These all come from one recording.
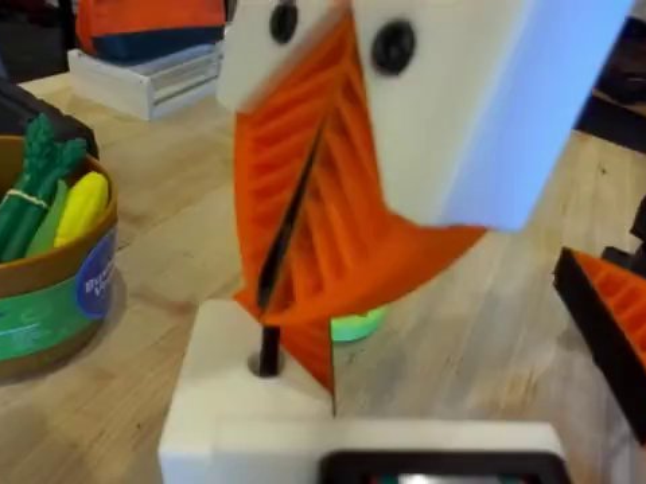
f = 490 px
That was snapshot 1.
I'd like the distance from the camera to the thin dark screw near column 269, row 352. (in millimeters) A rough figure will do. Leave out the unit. 132
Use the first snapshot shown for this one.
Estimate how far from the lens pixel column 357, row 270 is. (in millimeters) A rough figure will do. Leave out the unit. 119
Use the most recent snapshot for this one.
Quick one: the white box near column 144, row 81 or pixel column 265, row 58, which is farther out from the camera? white box near column 144, row 81
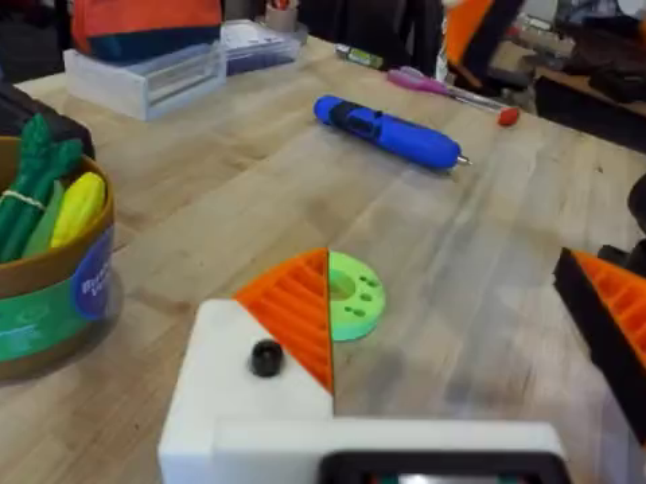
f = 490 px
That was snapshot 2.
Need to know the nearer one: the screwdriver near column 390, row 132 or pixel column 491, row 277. pixel column 491, row 277
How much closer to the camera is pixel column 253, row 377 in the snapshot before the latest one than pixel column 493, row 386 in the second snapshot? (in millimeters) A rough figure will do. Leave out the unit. 248
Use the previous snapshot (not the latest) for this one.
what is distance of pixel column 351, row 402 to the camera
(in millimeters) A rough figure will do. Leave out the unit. 330
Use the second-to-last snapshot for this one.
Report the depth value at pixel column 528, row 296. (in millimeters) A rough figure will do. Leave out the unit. 460
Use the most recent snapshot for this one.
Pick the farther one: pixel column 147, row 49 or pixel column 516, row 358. pixel column 147, row 49
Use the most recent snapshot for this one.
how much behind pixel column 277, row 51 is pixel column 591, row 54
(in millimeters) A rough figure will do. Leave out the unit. 777
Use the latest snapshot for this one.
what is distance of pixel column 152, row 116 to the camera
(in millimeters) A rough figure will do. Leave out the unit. 597
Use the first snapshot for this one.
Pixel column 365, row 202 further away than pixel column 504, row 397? no
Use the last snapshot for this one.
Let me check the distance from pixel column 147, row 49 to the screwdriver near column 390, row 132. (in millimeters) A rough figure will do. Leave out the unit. 313
